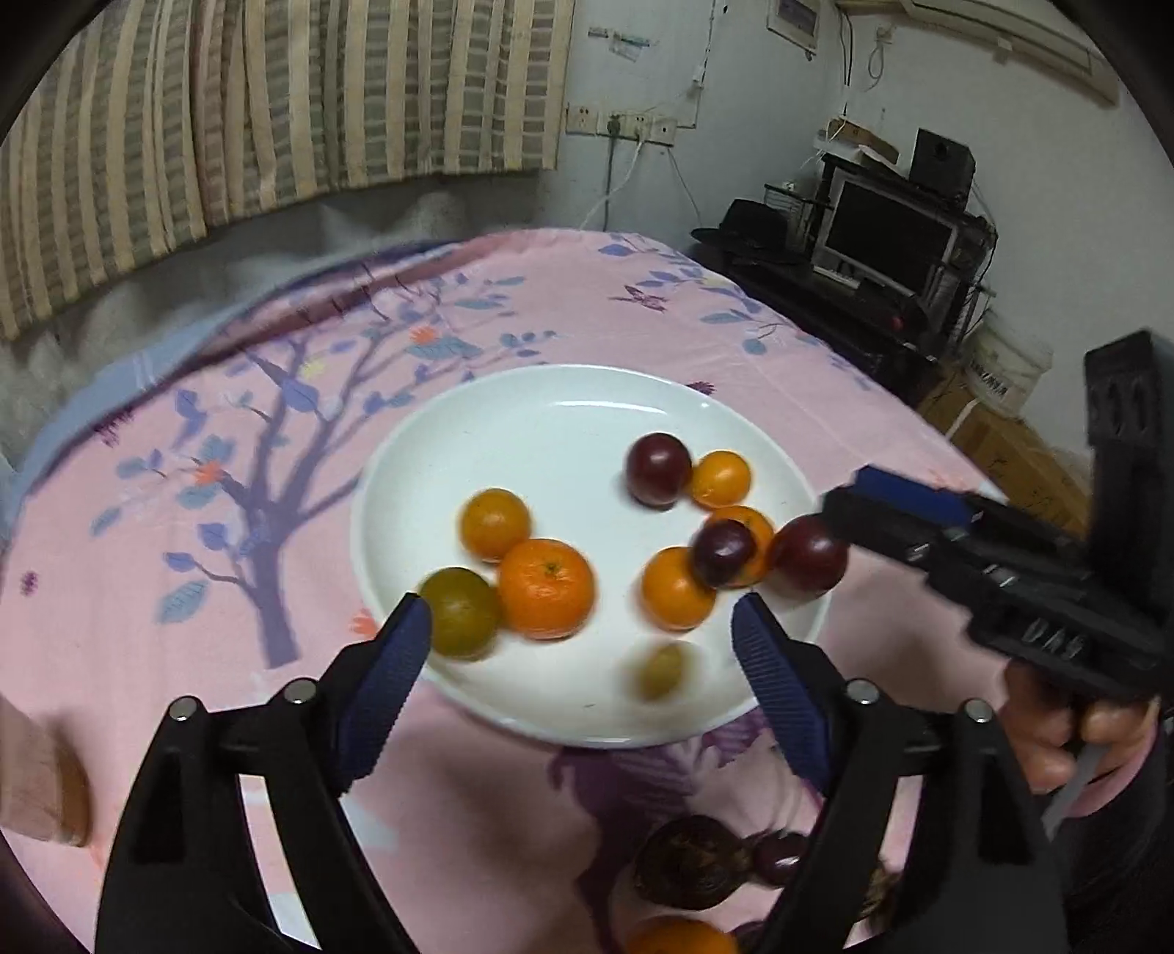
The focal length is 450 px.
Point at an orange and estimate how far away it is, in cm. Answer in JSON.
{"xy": [544, 577], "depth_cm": 18.3}
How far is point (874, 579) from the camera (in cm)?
24.2
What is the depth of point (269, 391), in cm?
31.9
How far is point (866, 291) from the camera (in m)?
0.983
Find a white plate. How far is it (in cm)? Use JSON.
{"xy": [548, 435], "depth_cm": 29.9}
